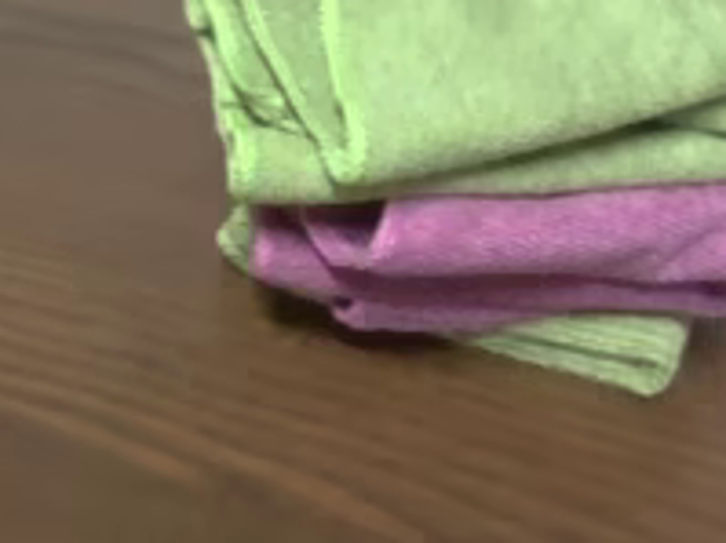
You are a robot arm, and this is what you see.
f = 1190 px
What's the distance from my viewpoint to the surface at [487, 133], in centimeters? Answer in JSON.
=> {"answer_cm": 31.7}
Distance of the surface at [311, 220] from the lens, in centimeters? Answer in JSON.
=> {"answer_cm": 33.7}
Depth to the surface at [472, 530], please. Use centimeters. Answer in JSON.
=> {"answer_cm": 32.6}
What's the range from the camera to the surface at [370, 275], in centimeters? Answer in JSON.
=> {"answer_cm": 34.5}
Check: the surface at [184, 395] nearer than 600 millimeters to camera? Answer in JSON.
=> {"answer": true}
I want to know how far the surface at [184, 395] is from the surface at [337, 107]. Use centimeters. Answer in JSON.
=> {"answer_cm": 9.8}
